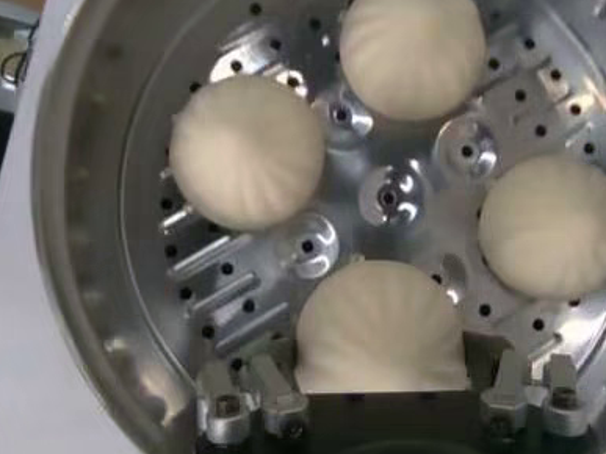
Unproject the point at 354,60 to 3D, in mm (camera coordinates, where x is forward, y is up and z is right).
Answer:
(263, 85, 27)

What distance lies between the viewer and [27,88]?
452 millimetres

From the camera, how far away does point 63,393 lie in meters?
0.430

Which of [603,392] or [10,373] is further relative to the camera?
[10,373]

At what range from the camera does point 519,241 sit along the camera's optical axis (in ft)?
0.783

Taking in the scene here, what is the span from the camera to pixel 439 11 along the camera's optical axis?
0.243 metres

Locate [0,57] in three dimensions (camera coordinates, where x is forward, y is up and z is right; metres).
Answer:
(1.070, 0.325, -0.575)

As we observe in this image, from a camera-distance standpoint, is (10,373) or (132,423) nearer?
(132,423)

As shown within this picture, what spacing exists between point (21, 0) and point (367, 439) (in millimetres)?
1389

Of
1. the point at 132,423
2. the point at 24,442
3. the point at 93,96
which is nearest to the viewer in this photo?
the point at 132,423

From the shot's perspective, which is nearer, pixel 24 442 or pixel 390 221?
pixel 390 221

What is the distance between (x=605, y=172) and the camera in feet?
0.856

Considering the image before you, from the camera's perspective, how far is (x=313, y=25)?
0.941 ft

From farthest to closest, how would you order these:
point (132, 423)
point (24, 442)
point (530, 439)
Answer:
1. point (24, 442)
2. point (132, 423)
3. point (530, 439)

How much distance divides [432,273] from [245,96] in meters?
0.132

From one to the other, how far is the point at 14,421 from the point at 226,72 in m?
0.332

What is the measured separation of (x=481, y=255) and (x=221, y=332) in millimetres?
145

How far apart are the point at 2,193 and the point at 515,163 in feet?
1.302

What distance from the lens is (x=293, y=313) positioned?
0.908 ft

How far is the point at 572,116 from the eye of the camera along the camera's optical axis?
268 mm

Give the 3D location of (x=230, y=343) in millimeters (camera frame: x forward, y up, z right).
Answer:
(277, -62, -37)

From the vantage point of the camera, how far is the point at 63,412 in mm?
429

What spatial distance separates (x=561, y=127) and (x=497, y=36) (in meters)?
0.062
